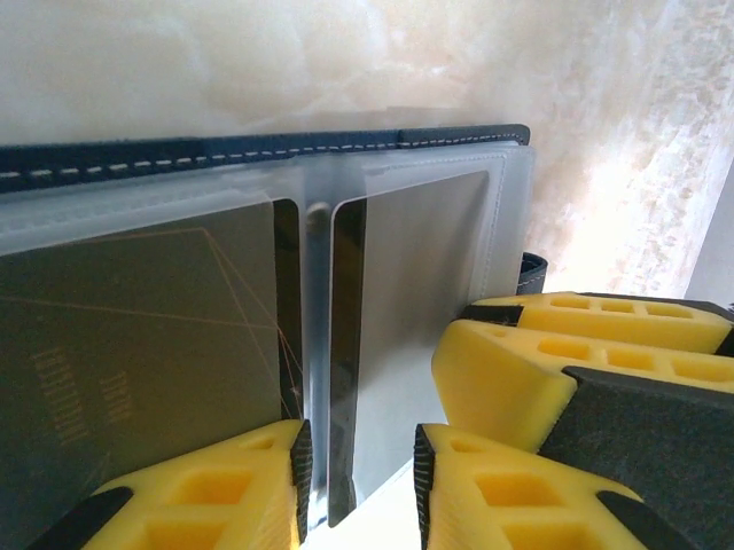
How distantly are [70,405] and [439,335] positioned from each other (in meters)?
0.086

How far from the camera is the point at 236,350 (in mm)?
75

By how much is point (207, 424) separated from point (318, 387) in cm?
2.5

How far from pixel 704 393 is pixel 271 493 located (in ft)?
0.226

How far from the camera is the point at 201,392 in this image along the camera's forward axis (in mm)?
72

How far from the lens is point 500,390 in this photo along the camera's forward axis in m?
0.090

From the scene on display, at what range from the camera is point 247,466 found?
0.232 feet

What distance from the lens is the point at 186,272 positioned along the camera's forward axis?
0.210ft

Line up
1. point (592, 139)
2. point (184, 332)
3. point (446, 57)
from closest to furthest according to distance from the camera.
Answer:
point (184, 332), point (446, 57), point (592, 139)

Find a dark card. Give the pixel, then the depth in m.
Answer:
(139, 332), 0.062 m

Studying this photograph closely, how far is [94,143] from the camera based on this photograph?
6.0 cm

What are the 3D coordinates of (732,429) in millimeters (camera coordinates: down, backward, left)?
(23, -67, -56)

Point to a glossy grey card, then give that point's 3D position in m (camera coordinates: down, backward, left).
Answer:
(419, 288), at (0.002, -0.107, -0.014)

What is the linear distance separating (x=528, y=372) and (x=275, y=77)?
0.070m

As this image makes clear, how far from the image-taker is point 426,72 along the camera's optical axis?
10.2 cm

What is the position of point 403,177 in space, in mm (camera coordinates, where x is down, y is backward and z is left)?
(-20, -90, -9)

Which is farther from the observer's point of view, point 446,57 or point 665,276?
point 665,276

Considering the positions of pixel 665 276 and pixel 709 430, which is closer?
pixel 709 430

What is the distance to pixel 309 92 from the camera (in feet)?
0.270
